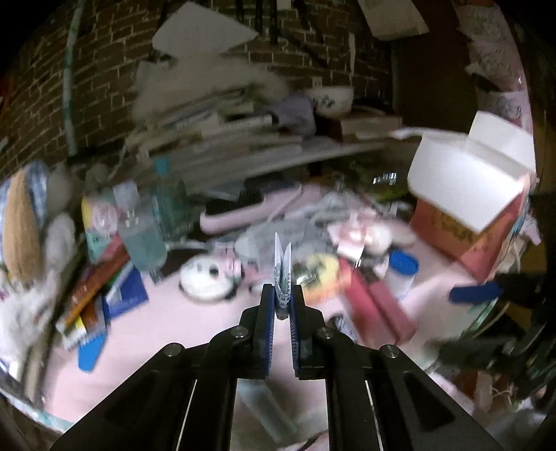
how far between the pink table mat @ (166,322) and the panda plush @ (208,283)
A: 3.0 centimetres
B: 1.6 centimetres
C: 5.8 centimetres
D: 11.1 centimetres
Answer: C
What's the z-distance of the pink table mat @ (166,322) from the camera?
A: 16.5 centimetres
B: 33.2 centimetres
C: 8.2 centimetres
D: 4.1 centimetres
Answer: A
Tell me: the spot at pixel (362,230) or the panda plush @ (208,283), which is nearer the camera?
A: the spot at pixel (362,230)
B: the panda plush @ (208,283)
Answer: B
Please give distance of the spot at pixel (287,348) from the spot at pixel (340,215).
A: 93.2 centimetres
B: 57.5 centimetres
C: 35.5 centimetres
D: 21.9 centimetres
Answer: D
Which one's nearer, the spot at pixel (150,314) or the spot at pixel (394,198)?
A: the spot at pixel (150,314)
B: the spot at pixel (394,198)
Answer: A
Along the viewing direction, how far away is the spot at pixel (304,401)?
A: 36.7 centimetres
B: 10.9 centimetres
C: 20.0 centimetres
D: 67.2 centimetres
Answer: B
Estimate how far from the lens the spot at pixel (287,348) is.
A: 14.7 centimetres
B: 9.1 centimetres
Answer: A
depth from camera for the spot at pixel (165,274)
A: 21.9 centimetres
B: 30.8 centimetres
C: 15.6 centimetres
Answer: A
